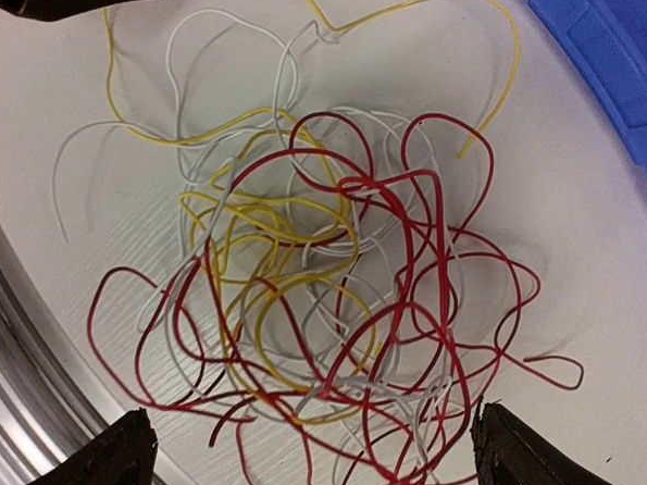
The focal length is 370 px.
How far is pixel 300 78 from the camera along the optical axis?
0.175 metres

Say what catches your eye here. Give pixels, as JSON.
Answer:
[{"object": "cables", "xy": [312, 300]}]

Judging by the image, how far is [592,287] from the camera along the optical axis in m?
0.185

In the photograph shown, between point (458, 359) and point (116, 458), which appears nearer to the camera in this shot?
point (116, 458)

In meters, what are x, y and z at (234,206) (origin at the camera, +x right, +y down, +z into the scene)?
(-0.043, -0.018, 0.176)

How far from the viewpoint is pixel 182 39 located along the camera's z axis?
0.563 ft

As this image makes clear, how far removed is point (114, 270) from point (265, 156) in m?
0.099

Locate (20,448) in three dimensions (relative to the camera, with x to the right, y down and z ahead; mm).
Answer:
(-202, 137, 164)

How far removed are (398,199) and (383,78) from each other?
63 mm

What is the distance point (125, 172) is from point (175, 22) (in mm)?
88

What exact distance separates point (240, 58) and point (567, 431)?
0.979 feet

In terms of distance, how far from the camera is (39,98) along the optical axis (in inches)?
6.65

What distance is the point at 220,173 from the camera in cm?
17.5

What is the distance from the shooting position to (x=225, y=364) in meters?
0.179

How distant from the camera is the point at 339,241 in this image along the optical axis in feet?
0.584

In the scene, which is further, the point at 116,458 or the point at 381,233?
the point at 381,233

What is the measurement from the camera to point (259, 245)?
0.581ft
